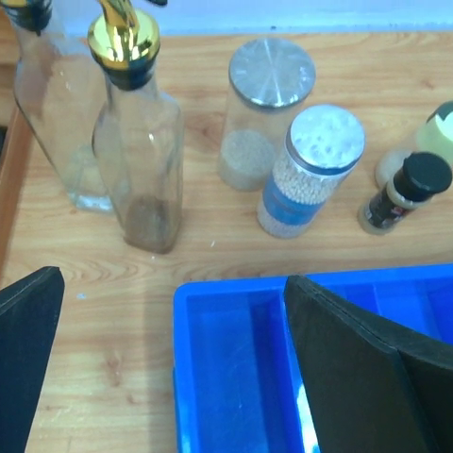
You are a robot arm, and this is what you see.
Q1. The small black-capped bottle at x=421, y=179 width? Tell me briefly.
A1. Close to 1.5 inches.

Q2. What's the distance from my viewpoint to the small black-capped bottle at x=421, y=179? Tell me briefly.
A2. The depth is 13.4 inches.

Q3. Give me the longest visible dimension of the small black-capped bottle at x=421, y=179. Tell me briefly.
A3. Roughly 4.1 inches.

